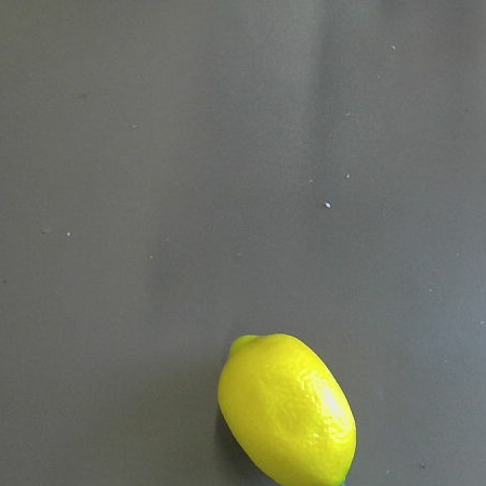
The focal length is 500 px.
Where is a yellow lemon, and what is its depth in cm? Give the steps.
Location: (289, 410)
Edges: (240, 445), (336, 381)
Size in pixels = √((336 - 240)² + (445 - 381)²) = 115 px
True size ≈ 5.9 cm
Distance from the camera = focal length × true size / size in pixels = 500 × 5.9 / 115 = 25.7 cm
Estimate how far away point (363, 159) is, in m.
0.328
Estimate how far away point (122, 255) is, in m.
0.319
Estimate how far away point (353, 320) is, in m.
0.312
